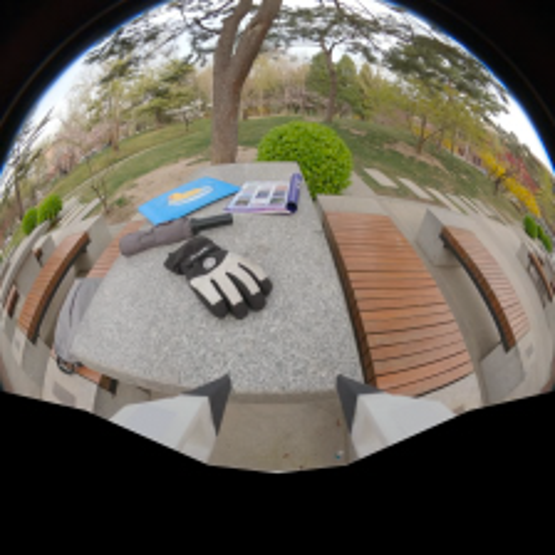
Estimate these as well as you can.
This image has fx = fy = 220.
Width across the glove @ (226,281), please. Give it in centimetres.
10.2 cm.
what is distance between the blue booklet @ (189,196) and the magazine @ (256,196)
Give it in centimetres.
24.0 cm.
